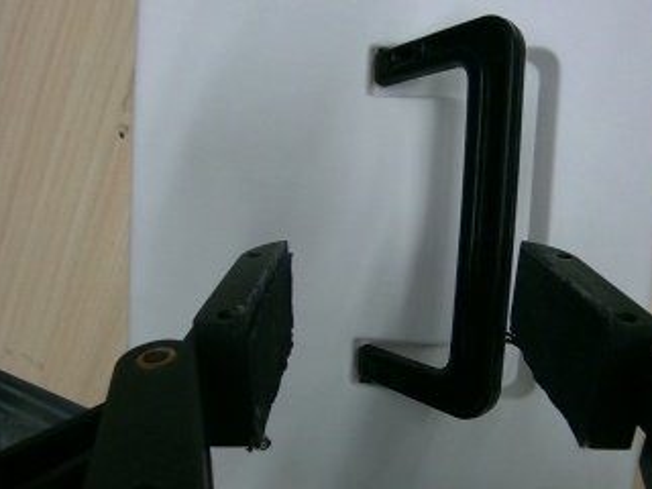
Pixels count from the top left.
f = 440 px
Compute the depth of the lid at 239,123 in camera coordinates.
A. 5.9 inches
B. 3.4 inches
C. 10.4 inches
A. 5.9 inches
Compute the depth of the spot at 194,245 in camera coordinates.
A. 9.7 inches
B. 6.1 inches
B. 6.1 inches
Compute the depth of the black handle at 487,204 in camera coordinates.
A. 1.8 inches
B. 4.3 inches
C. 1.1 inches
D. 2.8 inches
B. 4.3 inches
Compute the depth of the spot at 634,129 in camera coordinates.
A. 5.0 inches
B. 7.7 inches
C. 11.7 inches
A. 5.0 inches
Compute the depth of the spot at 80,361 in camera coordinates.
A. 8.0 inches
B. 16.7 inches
A. 8.0 inches
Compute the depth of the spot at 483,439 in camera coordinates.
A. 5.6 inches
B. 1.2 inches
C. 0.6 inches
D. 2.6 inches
A. 5.6 inches
